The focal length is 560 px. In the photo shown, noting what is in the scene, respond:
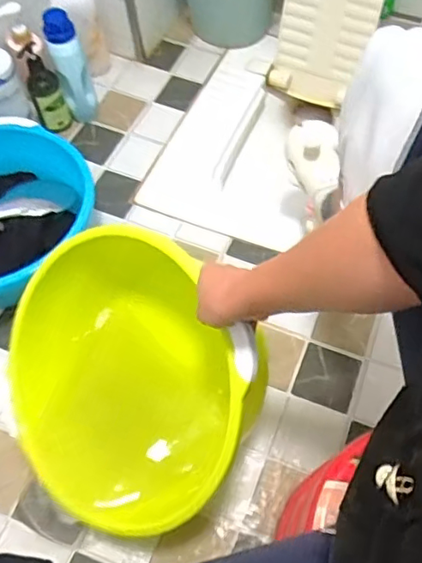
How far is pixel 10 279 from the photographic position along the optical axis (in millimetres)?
870

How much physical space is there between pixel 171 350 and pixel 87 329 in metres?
0.126

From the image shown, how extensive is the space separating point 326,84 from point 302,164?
480 mm

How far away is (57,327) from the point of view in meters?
0.834

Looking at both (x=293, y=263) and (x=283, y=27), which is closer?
(x=293, y=263)

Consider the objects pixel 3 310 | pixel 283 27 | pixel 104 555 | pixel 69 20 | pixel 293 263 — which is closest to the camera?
pixel 293 263

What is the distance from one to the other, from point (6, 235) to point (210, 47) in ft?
2.277

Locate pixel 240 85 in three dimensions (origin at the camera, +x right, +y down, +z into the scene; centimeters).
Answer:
(6.9, -45.7, 126.3)

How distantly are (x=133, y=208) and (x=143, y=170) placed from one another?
0.337ft

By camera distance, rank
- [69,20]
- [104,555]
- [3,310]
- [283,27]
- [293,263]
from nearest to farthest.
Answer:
1. [293,263]
2. [104,555]
3. [3,310]
4. [69,20]
5. [283,27]

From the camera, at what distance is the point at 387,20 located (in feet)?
4.409

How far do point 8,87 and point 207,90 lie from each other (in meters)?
0.425

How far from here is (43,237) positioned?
0.982 metres

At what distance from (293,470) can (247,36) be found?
98.6 cm

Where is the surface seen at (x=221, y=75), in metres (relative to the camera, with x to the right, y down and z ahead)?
(0.025, -0.482, 1.268)

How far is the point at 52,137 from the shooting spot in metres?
0.994

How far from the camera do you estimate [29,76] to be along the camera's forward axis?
109.0 cm

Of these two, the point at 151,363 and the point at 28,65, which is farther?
the point at 28,65

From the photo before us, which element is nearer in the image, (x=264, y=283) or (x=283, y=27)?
(x=264, y=283)

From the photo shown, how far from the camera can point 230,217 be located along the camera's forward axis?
41.65 inches

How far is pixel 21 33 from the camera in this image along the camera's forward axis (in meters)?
1.093

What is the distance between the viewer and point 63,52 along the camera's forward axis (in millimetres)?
1096

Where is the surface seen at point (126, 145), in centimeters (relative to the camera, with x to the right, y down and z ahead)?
(-17.4, -28.7, 117.3)
